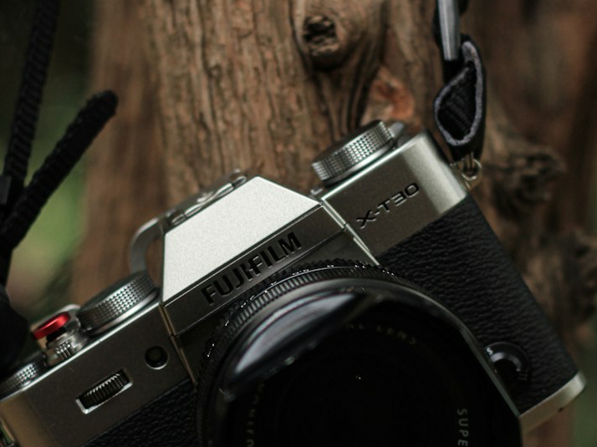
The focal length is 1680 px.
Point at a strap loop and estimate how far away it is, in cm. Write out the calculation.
Location: (463, 106)
Opposite edges: (458, 161), (468, 37)
Span in pixels = sqrt((468 - 458)^2 + (161 - 37)^2) = 124 px
Actual span: about 2.8 cm
Depth = focal length * actual span / span in pixels = 1680 * 2.8 / 124 = 37.9 cm
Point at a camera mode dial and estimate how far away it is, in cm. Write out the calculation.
Location: (355, 149)
Opposite edges: (317, 174), (403, 124)
Span in pixels = sqrt((403 - 317)^2 + (174 - 124)^2) = 99 px
Actual span: about 2.2 cm
Depth = focal length * actual span / span in pixels = 1680 * 2.2 / 99 = 37.3 cm
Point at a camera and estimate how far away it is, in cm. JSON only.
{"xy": [289, 388], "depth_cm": 34.9}
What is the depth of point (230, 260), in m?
0.366
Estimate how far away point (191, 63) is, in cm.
39.8
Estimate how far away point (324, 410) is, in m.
0.352
